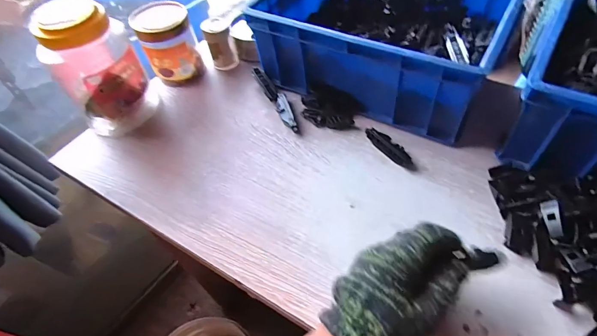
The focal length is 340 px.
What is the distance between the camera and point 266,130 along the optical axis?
20.43 inches

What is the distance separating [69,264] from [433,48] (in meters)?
1.261

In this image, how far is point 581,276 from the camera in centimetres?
33.8

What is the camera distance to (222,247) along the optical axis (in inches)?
15.98

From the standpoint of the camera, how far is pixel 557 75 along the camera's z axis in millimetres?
374

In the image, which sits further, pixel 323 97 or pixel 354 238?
pixel 323 97

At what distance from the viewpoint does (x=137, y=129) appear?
55.3 centimetres

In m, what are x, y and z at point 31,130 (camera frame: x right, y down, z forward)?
(-0.697, -0.099, 0.926)

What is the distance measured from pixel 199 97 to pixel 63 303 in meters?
0.950

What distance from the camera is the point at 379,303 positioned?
27.4 centimetres

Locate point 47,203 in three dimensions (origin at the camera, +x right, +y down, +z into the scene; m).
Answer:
(-0.430, 0.061, 0.605)

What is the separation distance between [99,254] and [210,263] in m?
1.038

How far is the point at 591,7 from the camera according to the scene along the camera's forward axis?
437mm

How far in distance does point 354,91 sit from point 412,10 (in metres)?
0.183

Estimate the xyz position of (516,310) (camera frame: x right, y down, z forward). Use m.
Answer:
(0.217, 0.141, 0.329)

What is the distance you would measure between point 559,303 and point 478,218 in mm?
110

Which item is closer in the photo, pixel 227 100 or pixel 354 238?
pixel 354 238

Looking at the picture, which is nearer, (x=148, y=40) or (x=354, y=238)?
(x=354, y=238)

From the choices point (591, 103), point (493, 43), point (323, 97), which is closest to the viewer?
point (591, 103)

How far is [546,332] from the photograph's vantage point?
0.314 meters

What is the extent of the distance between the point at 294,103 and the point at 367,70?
0.135m

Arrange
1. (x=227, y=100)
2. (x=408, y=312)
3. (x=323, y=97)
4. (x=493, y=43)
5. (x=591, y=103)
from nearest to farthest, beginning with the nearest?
(x=408, y=312), (x=591, y=103), (x=493, y=43), (x=323, y=97), (x=227, y=100)

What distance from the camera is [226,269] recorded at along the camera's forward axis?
38.9cm
